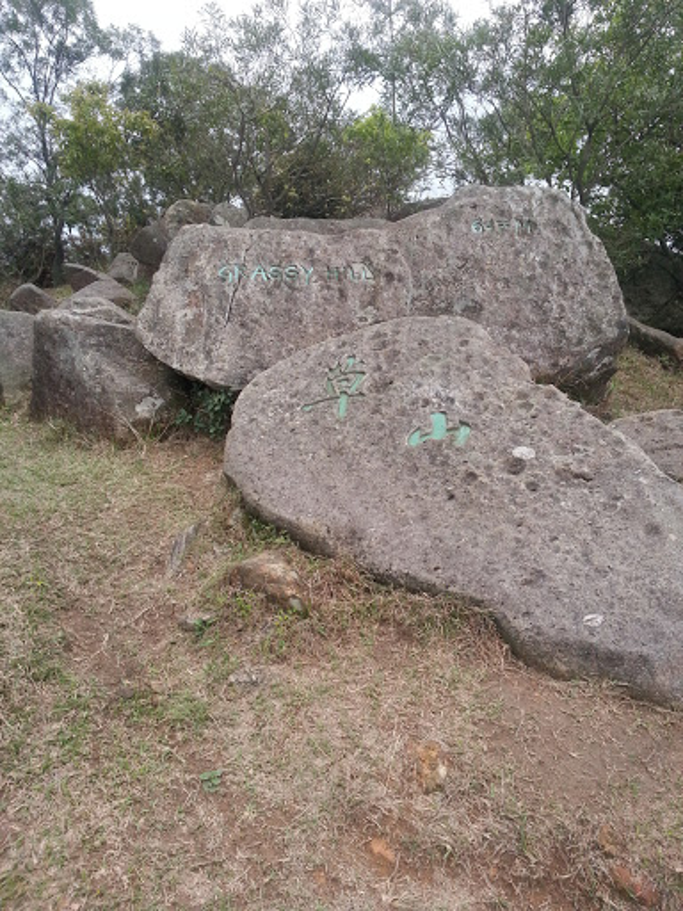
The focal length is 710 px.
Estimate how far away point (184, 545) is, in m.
3.775
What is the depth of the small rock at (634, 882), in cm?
217.2
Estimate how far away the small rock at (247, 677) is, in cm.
290.3
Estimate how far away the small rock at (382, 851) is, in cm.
226.2
